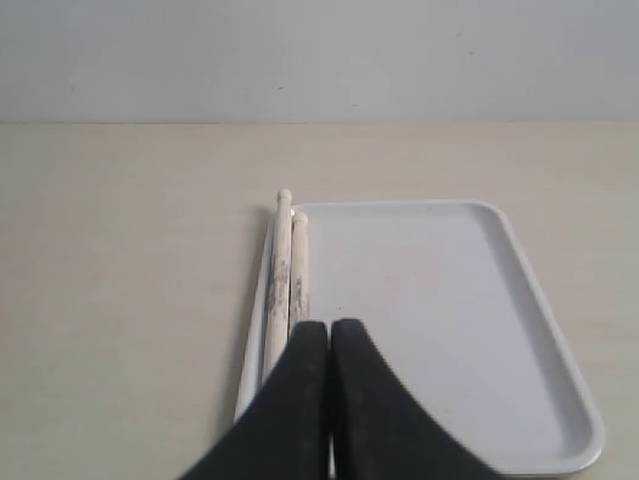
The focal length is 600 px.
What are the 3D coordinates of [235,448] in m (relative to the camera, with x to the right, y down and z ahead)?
(-0.010, 0.026, 0.076)

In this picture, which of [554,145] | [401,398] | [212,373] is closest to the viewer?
[401,398]

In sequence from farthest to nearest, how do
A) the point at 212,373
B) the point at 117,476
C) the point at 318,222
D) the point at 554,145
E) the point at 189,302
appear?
the point at 554,145 > the point at 318,222 > the point at 189,302 > the point at 212,373 > the point at 117,476

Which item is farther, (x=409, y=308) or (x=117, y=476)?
(x=409, y=308)

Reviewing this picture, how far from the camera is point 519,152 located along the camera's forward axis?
59.1cm

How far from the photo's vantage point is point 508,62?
606 mm

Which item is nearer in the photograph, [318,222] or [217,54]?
[318,222]

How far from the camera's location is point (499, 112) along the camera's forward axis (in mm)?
645

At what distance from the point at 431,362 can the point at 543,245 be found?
15.6 centimetres

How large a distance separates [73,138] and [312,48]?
0.923 feet

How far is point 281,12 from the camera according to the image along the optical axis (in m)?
0.587

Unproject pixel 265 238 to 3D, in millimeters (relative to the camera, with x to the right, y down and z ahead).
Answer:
(-43, -2, 484)

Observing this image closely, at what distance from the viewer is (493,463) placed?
0.315m

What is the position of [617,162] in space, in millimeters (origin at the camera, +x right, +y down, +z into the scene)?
(282, -73, 567)

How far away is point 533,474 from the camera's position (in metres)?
0.309

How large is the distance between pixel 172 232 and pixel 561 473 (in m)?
0.331

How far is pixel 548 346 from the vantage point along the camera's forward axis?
1.244ft

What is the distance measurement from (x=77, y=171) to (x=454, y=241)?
375 millimetres

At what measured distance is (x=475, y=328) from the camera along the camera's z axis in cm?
39.3

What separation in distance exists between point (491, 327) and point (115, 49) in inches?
18.77

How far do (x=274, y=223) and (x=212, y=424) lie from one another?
0.649ft

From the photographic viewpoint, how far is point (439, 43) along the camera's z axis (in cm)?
59.7

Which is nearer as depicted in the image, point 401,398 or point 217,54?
point 401,398
